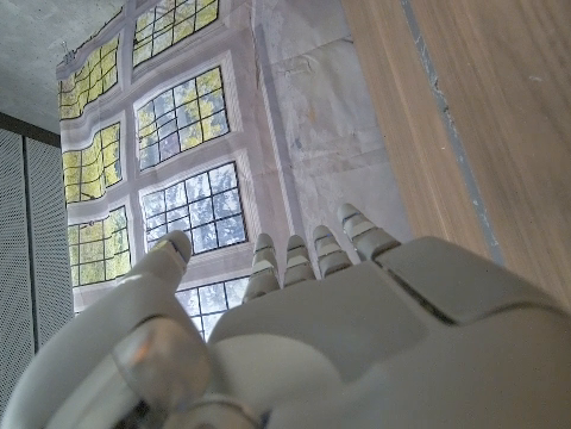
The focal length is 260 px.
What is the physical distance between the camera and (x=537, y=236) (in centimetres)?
18.7

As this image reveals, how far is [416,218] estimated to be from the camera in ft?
1.465

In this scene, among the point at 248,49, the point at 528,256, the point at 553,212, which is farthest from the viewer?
the point at 248,49

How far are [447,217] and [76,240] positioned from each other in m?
0.879

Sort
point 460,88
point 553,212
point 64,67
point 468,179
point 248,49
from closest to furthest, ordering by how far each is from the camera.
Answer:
point 553,212 → point 460,88 → point 468,179 → point 248,49 → point 64,67

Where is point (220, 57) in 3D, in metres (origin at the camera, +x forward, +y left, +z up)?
(0.637, 0.160, 0.348)

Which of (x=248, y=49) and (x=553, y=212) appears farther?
(x=248, y=49)

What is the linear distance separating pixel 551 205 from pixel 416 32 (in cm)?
19.4

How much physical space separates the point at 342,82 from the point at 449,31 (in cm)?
36.6

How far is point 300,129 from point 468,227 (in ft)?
1.207

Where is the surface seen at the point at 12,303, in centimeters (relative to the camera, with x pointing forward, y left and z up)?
(96.5, 111.5, -33.2)

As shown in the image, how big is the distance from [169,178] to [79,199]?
357mm

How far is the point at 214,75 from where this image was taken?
63.1 centimetres

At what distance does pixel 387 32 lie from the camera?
358 mm

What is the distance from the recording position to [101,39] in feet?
2.648

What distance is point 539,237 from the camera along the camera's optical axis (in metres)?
0.185

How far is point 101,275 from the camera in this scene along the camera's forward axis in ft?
2.265

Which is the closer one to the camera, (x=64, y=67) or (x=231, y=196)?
(x=231, y=196)

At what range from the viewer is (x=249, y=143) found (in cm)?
58.2

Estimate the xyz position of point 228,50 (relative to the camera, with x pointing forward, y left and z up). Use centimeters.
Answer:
(63.4, 13.8, 36.1)

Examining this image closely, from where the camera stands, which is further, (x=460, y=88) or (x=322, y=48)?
(x=322, y=48)

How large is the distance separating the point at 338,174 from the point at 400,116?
6.36 inches

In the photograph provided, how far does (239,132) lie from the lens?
591mm
